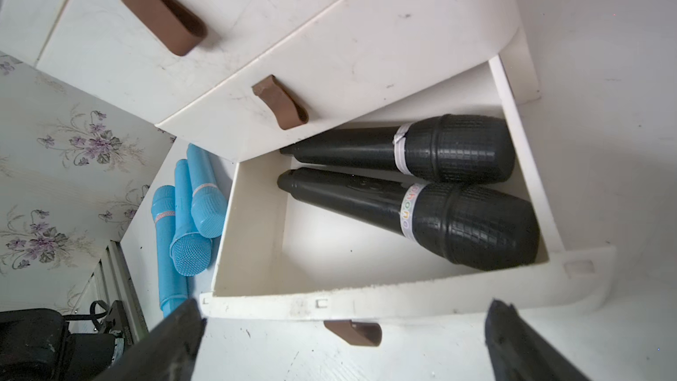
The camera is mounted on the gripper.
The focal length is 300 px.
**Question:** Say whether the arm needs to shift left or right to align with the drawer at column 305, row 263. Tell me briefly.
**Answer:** Easy: left.

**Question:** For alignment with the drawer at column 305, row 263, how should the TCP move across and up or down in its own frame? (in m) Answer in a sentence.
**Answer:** The gripper should go 0.033 m to the left and 0.126 m down.

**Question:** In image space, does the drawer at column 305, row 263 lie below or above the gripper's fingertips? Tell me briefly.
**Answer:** In the shot, the drawer at column 305, row 263 is above the gripper's fingertips.

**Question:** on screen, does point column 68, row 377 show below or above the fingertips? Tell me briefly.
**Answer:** Point column 68, row 377 appears below the fingertips in the picture.

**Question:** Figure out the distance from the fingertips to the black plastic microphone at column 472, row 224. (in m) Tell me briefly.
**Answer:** 0.100 m, roughly.

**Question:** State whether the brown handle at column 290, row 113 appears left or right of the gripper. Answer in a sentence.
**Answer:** I'm going with left.

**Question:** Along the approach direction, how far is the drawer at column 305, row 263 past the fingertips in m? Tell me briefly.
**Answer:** 0.141 m from the fingertips.

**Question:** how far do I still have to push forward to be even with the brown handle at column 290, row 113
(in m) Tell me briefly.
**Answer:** Still 0.111 m.

